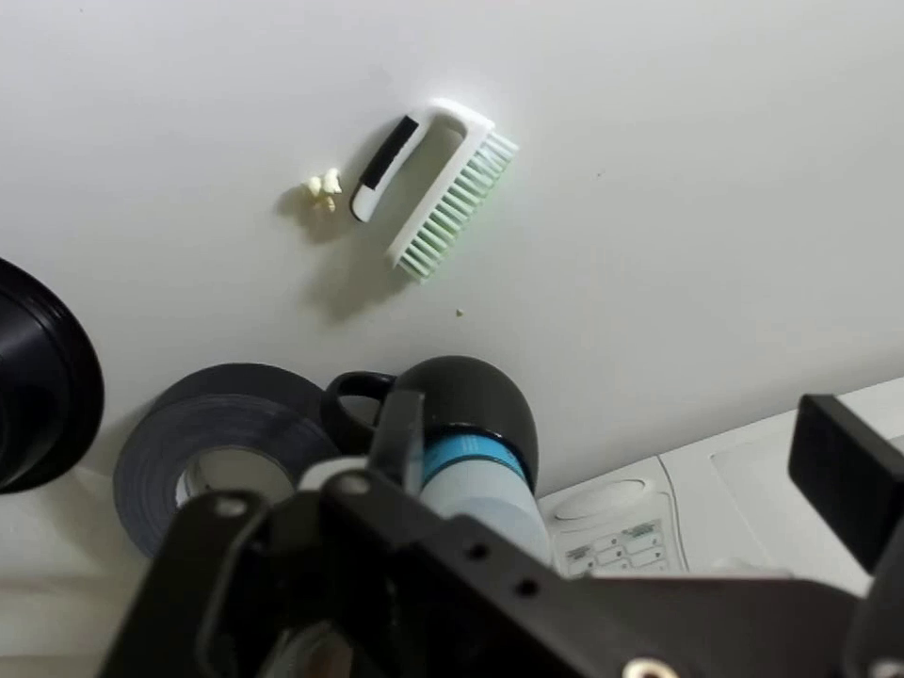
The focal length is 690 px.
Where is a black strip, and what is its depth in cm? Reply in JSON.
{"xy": [405, 128], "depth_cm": 40.0}
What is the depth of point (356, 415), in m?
0.457
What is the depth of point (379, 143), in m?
0.418
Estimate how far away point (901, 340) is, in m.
0.491
